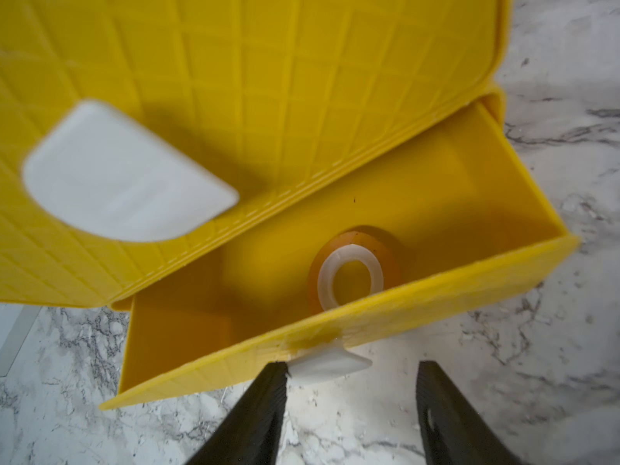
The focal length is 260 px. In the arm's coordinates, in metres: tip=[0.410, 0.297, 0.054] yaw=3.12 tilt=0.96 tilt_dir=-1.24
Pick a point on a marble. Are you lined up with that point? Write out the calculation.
Marble: pixel (581, 364)
Where the gripper would land if it went straight down: (384, 372)
Offset right in the image ~ 0.081 m
Offset up in the image ~ 0.006 m
Image right, in the arm's axes = (cos(yaw), sin(yaw)) = (cos(3.12), sin(3.12)) = (-1.000, 0.022)
Image up, in the arm's axes = (-sin(yaw), cos(yaw)) = (-0.022, -1.000)
Move = offset right * image right + offset up * image up = 0.081 * (-1.000, 0.022) + 0.006 * (-0.022, -1.000) = (-0.081, -0.004) m
Target = tip + move = (0.410, 0.297) + (-0.081, -0.004) = (0.329, 0.293) m
Length of the move = sqrt((-0.081)**2 + (-0.004)**2) = 0.081 m
Lined up (within 0.02 m)? 0.081 >= 0.02, so no
